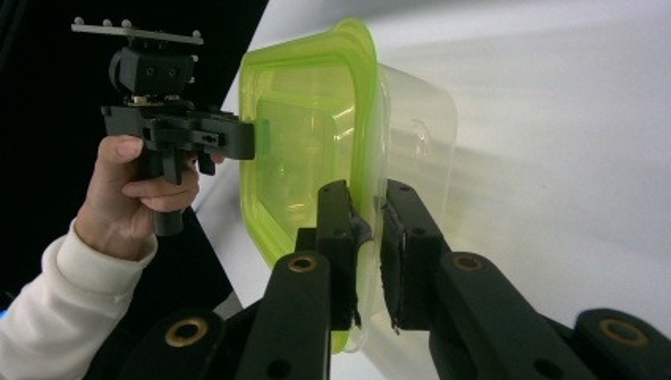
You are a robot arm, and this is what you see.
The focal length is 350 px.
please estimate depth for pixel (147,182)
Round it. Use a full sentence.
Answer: Pixel (147,182) has a depth from the camera of 11 in.
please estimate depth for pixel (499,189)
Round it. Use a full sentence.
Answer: Pixel (499,189) has a depth from the camera of 6 in.
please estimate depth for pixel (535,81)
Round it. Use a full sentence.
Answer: Pixel (535,81) has a depth from the camera of 6 in.
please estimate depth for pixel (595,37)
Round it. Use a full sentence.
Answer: Pixel (595,37) has a depth from the camera of 5 in.
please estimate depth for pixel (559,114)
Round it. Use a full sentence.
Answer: Pixel (559,114) has a depth from the camera of 5 in.
